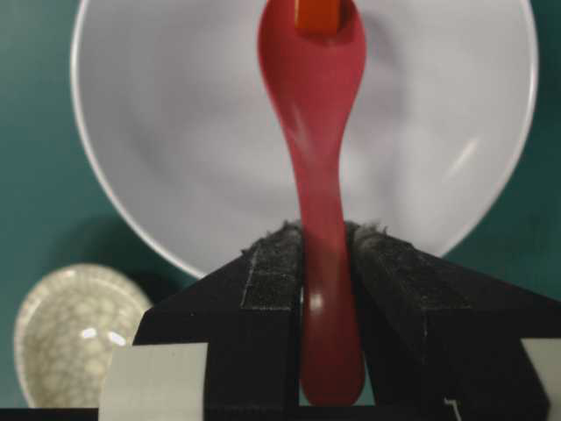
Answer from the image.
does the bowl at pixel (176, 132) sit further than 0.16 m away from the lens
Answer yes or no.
yes
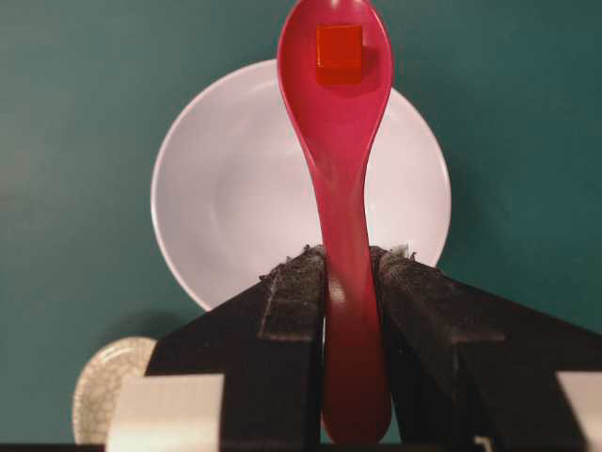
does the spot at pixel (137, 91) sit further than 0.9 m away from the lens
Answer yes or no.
no
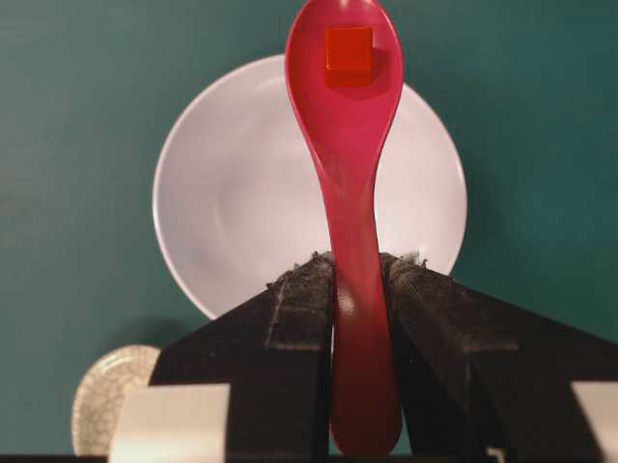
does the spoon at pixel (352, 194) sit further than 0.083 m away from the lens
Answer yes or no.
yes
